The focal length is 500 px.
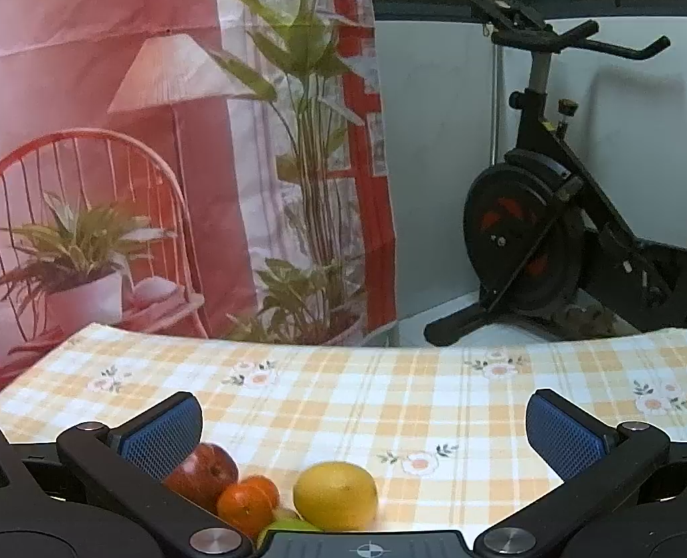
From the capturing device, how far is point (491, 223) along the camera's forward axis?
4.853 ft

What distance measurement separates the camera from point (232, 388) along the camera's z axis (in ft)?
1.780

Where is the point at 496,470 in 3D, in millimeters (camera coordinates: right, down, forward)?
(124, 158, 377)

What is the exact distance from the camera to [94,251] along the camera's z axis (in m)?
0.749

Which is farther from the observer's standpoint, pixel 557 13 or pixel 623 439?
pixel 557 13

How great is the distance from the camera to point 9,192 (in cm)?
62.9

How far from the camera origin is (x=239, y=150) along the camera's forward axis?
0.889m

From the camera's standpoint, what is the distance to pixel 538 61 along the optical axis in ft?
3.834

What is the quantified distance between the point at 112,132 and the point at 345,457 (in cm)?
62.2

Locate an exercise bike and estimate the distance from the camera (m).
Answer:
[586,239], 1.227 m

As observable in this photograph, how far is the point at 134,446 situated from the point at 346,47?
103.2 centimetres

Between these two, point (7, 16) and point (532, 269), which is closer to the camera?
point (7, 16)

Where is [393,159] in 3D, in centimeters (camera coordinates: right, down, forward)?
(15.2, -36.7, 149.9)

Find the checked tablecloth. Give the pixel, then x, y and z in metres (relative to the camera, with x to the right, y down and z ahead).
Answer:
[453,399], at (0.109, 0.120, 0.479)

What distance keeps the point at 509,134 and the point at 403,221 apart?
51.7cm

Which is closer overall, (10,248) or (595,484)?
(595,484)

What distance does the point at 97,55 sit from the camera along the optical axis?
668mm

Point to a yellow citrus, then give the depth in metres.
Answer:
(334, 494), 0.318 metres

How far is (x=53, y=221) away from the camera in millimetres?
690

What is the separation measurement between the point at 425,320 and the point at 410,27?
958 mm
